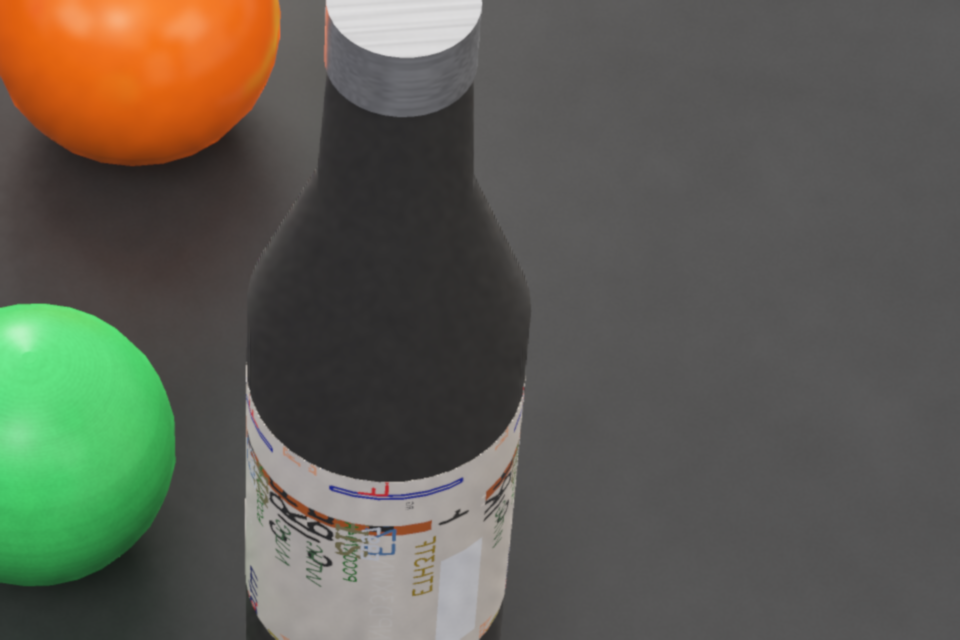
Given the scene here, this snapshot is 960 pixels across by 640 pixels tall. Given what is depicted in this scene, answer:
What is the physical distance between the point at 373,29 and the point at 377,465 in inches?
4.42

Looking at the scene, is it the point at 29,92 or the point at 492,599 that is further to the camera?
the point at 29,92

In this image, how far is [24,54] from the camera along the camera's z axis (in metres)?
0.99

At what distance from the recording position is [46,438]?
897mm

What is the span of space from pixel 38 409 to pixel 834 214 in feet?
0.79

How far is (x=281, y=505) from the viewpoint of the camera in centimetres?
84.9

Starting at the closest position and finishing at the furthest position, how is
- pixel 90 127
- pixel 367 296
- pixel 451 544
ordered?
1. pixel 367 296
2. pixel 451 544
3. pixel 90 127

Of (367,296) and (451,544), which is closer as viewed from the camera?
(367,296)

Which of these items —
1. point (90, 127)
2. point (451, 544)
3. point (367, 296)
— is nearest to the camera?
point (367, 296)

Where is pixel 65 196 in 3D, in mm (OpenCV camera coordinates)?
(-108, -32, 1021)

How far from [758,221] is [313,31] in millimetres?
133

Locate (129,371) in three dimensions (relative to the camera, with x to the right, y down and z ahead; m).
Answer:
(-0.082, 0.012, 0.914)

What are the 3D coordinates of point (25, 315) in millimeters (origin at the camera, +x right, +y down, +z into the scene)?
(-106, -1, 916)

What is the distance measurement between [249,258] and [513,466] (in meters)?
0.17

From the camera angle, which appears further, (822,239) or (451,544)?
(822,239)

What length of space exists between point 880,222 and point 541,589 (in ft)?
0.49

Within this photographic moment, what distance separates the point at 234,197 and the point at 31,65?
69 mm

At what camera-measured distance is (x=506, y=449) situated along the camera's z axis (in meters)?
0.84

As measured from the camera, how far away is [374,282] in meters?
0.79

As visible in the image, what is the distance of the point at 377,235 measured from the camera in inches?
30.93

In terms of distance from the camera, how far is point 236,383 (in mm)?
986

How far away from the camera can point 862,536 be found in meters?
0.97

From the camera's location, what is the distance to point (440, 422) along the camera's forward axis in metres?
0.81
